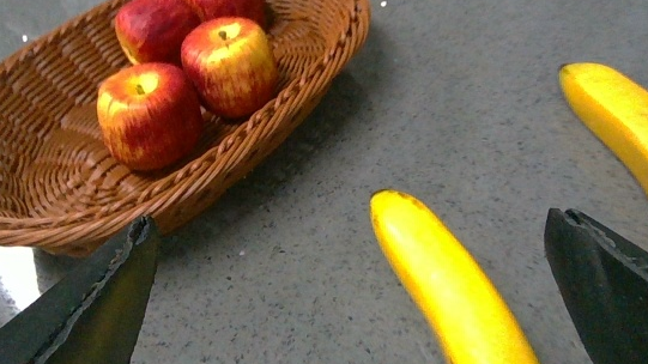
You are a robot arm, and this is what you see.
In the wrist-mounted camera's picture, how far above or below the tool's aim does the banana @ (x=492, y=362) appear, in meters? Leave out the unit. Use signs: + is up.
-0.12

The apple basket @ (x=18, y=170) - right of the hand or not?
no

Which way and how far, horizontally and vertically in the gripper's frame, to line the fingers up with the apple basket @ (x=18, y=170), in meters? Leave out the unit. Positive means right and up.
[-0.22, -0.14]

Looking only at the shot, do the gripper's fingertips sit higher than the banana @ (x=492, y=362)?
yes

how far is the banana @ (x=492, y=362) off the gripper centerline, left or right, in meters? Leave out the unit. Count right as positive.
+0.08

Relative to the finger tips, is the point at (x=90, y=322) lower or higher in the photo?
lower

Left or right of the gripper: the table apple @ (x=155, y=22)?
left

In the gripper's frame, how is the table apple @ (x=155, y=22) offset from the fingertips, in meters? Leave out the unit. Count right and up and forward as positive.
[-0.12, -0.05, +0.29]

